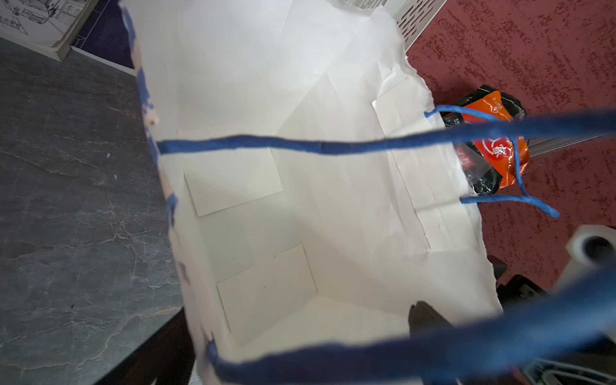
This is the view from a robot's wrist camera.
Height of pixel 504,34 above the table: 10.1 in.
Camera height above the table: 14.0 in.
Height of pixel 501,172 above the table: 6.9 in.
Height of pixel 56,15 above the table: 0.7 in.
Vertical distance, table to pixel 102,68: 0.0 in.
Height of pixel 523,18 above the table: 11.3 in.
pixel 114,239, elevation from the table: 0.0 in.
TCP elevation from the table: 10.3 in.
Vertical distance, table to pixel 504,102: 8.6 in.
